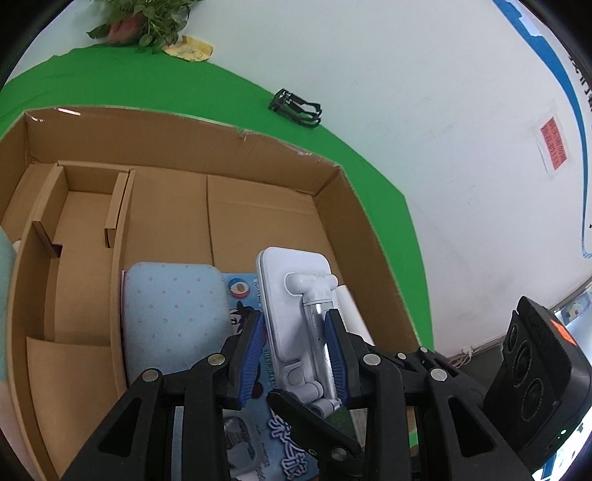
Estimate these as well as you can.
**how far is it the spot at x=127, y=135 to the open cardboard box at x=281, y=148
Report lengths in metres. No need to be exact.**
0.20 metres

**how far is it the white folding phone stand at x=296, y=296 to the spot at x=132, y=138
Report lengths in metres. No need to be exact.**
0.24 metres

**how far is it the spot at x=300, y=424 to the spot at x=288, y=276
Report lengths in metres. No need to be exact.**
0.08 metres

**how far is it the spot at x=398, y=383 to the spot at x=219, y=200
Report lengths in metres. No need to be exact.**
0.26 metres

**Along the viewing direction, how far away is the spot at x=398, y=383 in metres? No need to be exact.**
0.06 metres

